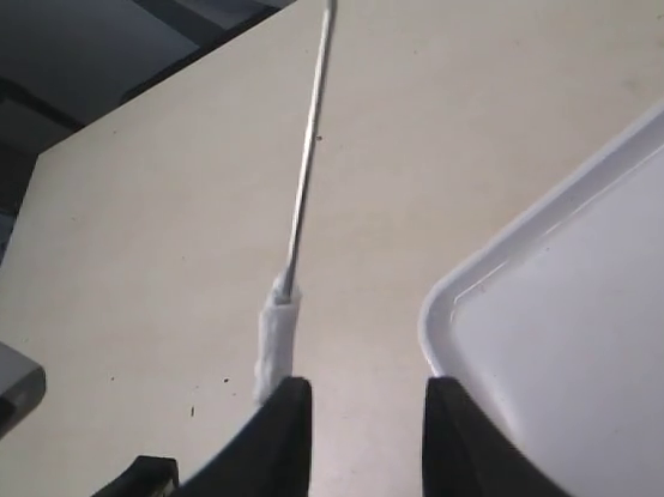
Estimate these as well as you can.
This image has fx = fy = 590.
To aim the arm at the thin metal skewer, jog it 4.0 cm left and 4.0 cm up.
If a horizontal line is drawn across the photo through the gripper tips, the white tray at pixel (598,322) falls above it.
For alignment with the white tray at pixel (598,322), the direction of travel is right.
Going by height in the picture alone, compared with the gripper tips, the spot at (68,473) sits lower.
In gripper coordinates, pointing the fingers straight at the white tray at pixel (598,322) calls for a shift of 11.3 cm right and 5.7 cm down.
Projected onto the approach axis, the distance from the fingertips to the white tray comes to 15.9 cm.
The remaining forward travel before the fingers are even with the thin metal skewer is 43.6 cm.
